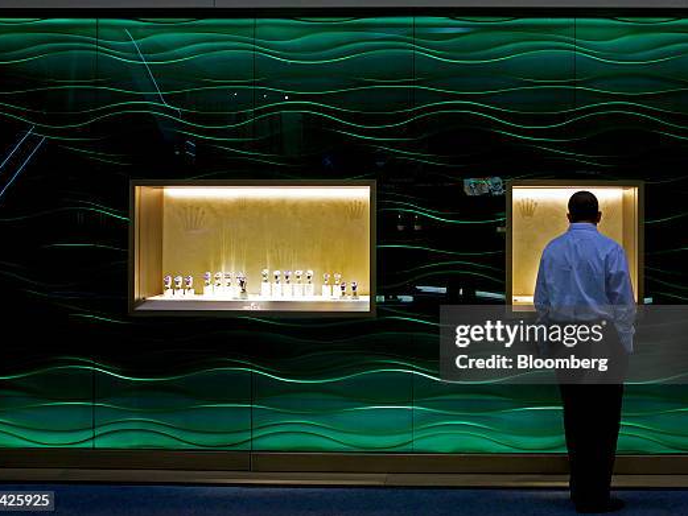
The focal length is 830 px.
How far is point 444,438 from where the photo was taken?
4.71 m

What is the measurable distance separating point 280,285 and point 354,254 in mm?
478

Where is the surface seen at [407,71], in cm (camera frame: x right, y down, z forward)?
(36, -106, 471)

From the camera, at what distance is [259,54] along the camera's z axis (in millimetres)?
4792

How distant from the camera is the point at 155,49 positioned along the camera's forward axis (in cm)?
484

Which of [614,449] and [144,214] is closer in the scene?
[614,449]

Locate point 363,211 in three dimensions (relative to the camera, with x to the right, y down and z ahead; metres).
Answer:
(0.12, -0.28, 4.94)

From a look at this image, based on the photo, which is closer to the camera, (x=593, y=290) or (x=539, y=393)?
(x=593, y=290)

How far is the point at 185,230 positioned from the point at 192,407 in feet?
3.49

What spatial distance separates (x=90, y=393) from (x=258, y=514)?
4.49 ft

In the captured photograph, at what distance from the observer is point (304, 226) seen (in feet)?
16.3

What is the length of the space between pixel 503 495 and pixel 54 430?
2.59 meters

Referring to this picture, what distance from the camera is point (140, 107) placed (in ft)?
15.9

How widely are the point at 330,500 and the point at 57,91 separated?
2.80 metres

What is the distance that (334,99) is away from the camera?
15.6 feet

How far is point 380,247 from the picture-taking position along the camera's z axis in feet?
15.4

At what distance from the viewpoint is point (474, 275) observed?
15.4ft

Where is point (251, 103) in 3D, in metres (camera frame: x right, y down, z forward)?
(-0.53, -0.89, 4.78)

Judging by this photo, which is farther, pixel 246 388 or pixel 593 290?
pixel 246 388

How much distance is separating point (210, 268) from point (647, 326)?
101 inches

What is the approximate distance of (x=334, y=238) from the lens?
494cm
